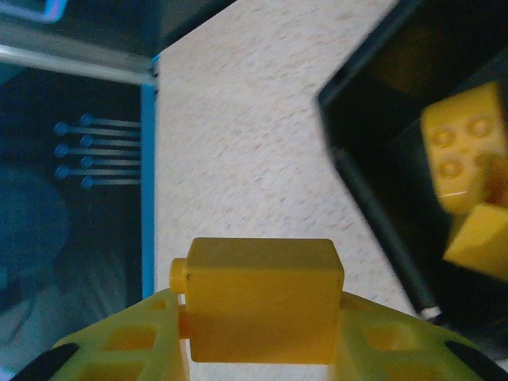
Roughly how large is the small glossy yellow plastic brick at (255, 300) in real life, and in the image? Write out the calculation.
True size ≈ 3.8 cm
Edges: (186, 299), (340, 302)
Size in the image = sqrt((340 - 186)^2 + (302 - 299)^2) = 154 px
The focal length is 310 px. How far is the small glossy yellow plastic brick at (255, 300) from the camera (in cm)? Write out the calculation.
Distance from the camera = focal length * true size / size in the image = 310 * 3.8 / 154 = 7.6 cm
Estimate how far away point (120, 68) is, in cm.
54.8
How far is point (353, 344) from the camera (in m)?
0.062
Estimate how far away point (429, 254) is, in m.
0.158
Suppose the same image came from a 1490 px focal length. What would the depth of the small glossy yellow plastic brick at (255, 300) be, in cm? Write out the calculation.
Distance from the camera = focal length * true size / size in the image = 1490 * 3.8 / 154 = 36.8 cm
